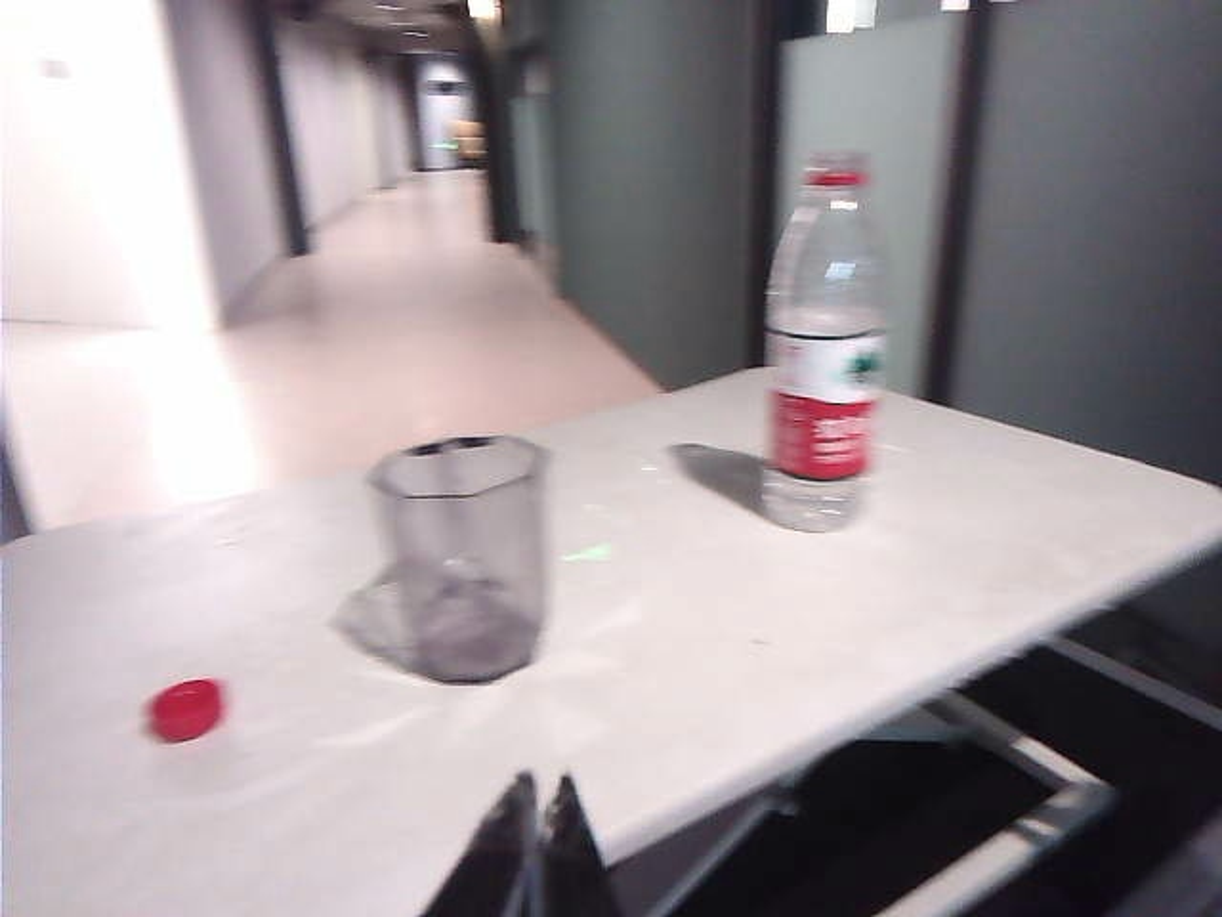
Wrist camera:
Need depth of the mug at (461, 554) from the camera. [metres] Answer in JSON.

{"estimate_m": 0.394}

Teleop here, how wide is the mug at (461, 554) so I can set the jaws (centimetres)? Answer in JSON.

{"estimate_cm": 7.2}

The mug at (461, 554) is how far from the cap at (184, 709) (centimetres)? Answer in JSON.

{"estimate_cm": 14.5}

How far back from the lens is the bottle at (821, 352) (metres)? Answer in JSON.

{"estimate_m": 0.511}

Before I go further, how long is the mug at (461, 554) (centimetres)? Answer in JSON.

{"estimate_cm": 12.1}

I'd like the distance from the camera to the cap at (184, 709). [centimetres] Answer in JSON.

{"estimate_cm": 39.8}

